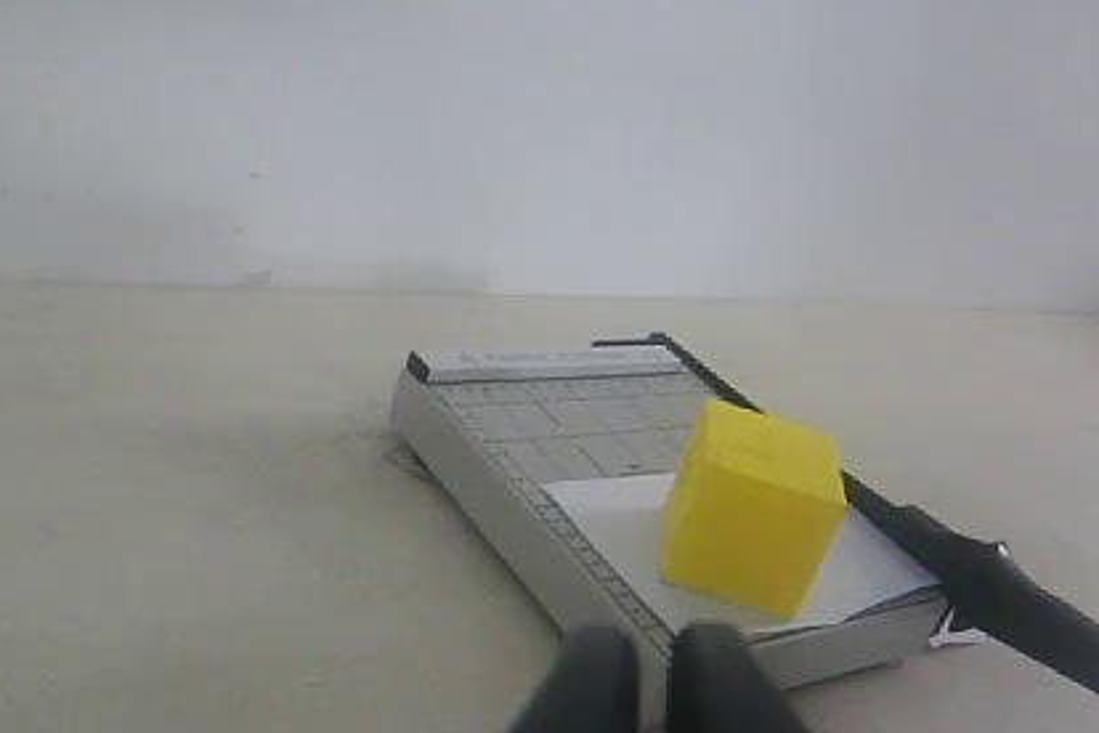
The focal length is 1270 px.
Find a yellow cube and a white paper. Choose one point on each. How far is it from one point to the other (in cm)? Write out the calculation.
Yellow cube: pixel (760, 489), depth ≈ 51.0 cm
White paper: pixel (617, 511), depth ≈ 56.4 cm
Offset in the image plane ≈ 6.0 cm
Depth offset = 56.4 - 51.0 = 5.4 cm
Distance = √(offset in the image plane² + depth offset²) = √(6.0² + 5.4²) = 8.1 cm
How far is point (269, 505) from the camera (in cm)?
55.2
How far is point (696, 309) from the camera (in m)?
0.90
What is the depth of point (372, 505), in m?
0.57
